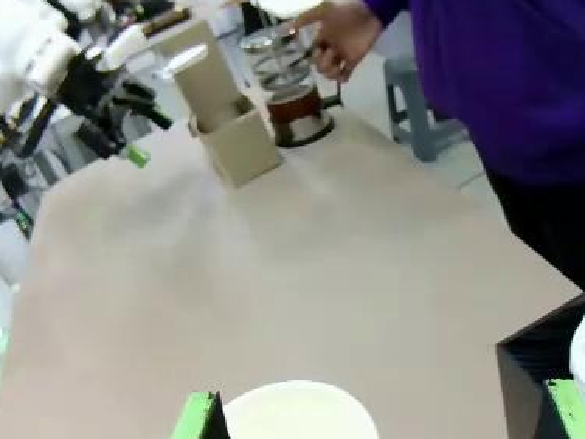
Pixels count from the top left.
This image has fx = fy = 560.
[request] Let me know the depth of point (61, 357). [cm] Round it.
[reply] 62 centimeters
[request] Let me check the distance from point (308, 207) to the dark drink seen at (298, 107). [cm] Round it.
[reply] 20 centimeters
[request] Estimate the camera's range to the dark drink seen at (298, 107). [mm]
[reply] 833 millimeters
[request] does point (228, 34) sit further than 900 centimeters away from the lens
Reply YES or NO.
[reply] NO
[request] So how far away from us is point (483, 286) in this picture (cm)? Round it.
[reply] 48 centimeters
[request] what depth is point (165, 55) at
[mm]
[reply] 776 millimeters
